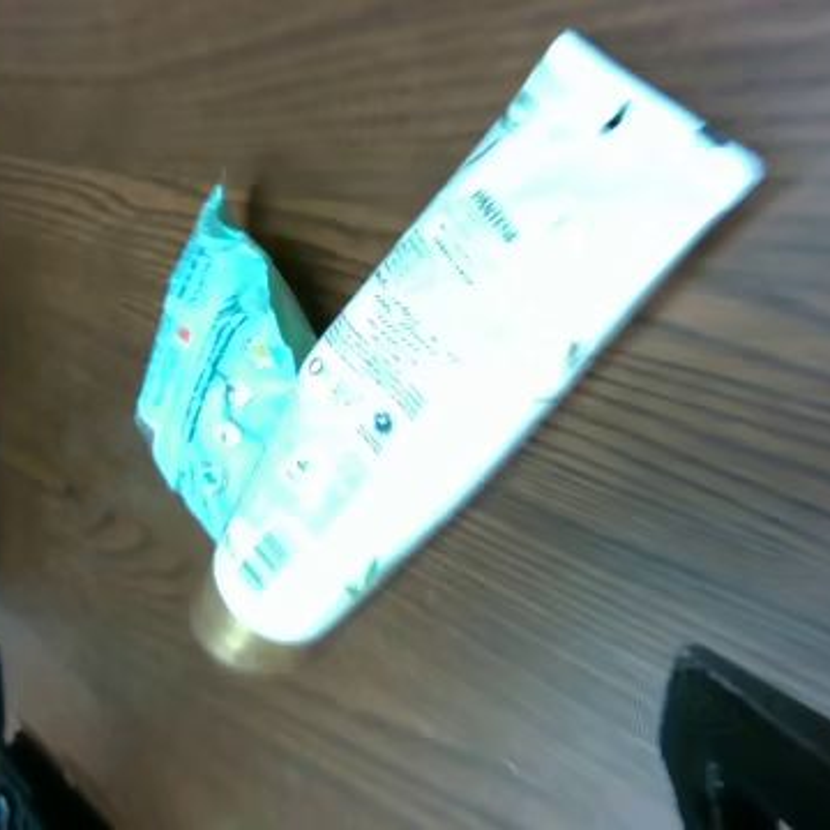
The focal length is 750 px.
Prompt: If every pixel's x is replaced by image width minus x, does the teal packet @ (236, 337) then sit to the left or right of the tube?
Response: right

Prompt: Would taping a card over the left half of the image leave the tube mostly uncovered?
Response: yes

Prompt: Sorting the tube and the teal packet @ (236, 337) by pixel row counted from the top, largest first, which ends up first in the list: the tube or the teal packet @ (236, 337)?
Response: the teal packet

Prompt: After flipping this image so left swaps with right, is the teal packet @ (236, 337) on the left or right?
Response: right

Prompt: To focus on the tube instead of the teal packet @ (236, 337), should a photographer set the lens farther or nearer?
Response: nearer

